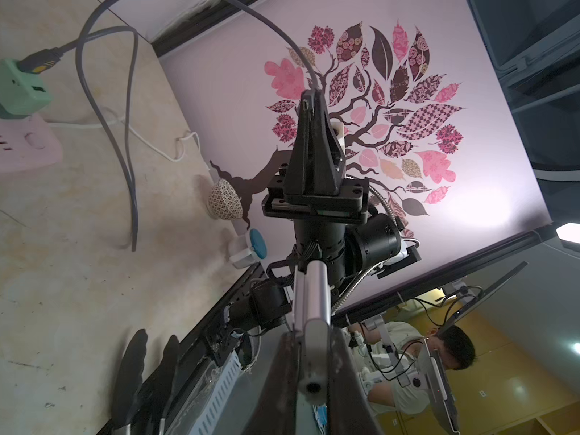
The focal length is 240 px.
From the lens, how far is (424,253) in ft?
2.559

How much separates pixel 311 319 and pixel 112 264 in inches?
14.24

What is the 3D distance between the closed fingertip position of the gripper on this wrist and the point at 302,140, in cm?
14.6

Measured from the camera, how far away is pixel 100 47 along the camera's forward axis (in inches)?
20.34

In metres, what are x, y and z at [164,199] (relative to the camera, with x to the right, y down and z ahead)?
(-0.252, -0.036, 0.511)

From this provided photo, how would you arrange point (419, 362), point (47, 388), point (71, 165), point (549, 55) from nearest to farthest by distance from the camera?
point (47, 388)
point (71, 165)
point (419, 362)
point (549, 55)

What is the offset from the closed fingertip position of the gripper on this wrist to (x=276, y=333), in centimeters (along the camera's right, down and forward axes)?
(-4.4, 28.2, 66.0)

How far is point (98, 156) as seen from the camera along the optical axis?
1.321 feet

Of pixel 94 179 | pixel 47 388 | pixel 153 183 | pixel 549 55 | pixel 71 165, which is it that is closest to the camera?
pixel 47 388

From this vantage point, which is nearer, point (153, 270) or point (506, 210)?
point (153, 270)

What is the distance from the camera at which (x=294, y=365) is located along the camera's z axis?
75 millimetres

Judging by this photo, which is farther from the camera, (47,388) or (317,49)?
(317,49)

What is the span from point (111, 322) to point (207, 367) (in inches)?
7.17

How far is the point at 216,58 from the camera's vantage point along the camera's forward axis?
80.7cm

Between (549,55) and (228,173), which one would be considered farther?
(549,55)

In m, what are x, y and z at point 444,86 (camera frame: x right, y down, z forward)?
(0.487, -0.385, 0.715)

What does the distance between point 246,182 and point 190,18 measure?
1.700 feet

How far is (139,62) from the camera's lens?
2.101ft

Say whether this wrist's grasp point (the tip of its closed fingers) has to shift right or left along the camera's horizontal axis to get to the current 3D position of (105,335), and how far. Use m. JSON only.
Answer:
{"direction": "left", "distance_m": 0.222}

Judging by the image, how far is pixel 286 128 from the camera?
2.624 feet

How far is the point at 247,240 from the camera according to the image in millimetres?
661

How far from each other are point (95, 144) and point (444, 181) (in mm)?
876

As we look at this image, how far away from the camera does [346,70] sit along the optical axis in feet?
2.471

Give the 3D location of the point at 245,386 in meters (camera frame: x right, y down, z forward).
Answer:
(-0.087, 0.320, 0.513)

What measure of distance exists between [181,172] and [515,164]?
38.43 inches

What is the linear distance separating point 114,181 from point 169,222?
116 mm

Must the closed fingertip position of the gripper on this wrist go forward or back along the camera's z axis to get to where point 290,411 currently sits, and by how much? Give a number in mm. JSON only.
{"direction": "back", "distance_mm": 35}
